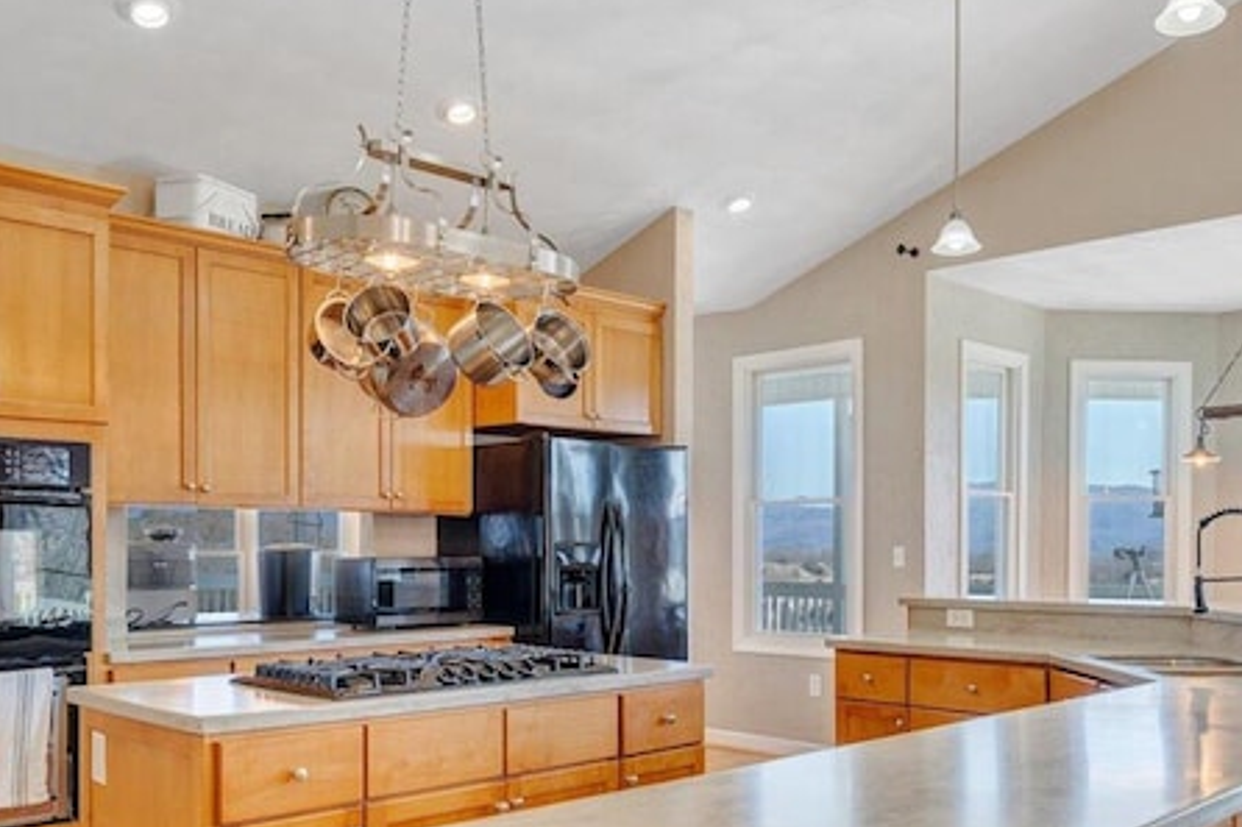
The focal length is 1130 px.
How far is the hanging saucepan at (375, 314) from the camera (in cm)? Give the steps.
Endpoints: (343, 318), (412, 318)
True span ≈ 16.3 cm
Span in pixels = 412 − 343 = 69 px
Depth = focal length × true span / span in pixels = 1130 × 16.3 / 69 = 266.9 cm
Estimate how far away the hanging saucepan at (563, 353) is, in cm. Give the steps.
Endpoints: (560, 310), (560, 400)
True span ≈ 22.7 cm
Span in pixels = 400 − 310 = 90 px
Depth = focal length × true span / span in pixels = 1130 × 22.7 / 90 = 285.0 cm
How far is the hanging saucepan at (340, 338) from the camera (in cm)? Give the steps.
Endpoints: (329, 293), (358, 379)
True span ≈ 21.9 cm
Span in pixels = √((358 − 329)² + (379 − 293)²) = 91 px
Depth = focal length × true span / span in pixels = 1130 × 21.9 / 91 = 271.9 cm
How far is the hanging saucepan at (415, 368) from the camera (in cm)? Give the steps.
Endpoints: (383, 407), (448, 346)
True span ≈ 21.5 cm
Span in pixels = √((448 − 383)² + (407 − 346)²) = 89 px
Depth = focal length × true span / span in pixels = 1130 × 21.5 / 89 = 273.0 cm
